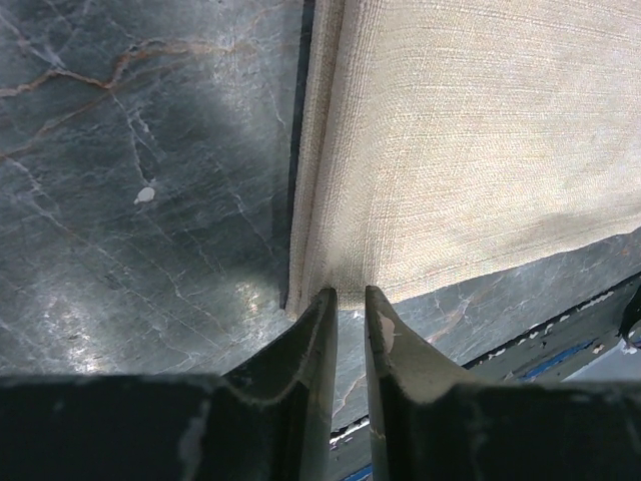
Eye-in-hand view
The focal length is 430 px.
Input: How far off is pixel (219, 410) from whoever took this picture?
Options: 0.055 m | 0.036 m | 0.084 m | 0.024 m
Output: 0.036 m
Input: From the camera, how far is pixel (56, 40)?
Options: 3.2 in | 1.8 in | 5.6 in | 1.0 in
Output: 3.2 in
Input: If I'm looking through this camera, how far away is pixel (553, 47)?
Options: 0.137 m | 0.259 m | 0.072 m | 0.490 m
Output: 0.137 m
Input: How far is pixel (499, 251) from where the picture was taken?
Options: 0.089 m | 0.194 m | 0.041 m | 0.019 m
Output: 0.194 m
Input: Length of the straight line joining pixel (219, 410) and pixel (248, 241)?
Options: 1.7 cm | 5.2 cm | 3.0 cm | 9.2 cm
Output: 9.2 cm
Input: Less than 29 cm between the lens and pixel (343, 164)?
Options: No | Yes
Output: Yes
